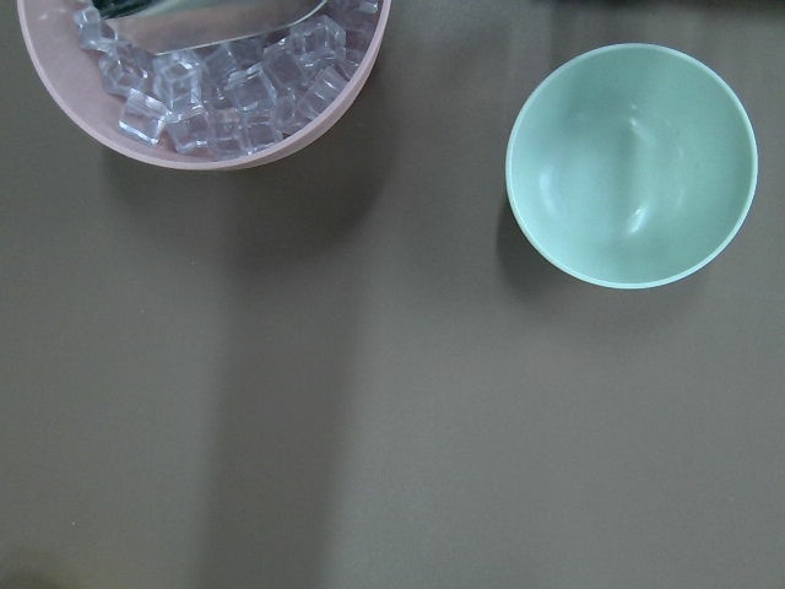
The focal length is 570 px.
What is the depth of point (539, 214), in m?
0.354
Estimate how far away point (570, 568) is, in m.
0.374
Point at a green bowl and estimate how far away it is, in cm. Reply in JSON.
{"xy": [631, 166], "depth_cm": 36.4}
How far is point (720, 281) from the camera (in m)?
0.367
